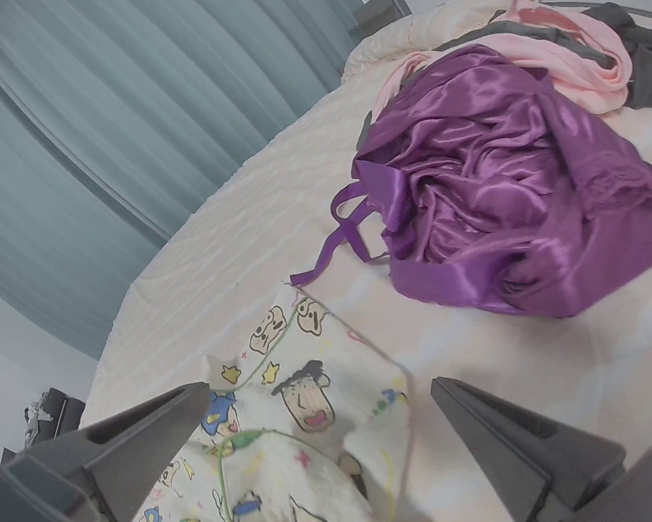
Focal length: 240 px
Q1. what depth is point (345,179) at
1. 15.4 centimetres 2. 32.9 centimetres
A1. 2

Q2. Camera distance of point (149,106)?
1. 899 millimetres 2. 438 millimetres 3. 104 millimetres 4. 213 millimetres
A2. 1

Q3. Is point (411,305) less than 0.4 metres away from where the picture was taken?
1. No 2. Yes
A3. 2

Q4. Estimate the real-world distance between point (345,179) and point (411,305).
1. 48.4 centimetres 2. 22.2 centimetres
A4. 2

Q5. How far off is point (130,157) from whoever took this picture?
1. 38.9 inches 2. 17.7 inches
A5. 1

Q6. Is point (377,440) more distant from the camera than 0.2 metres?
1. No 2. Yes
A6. 1

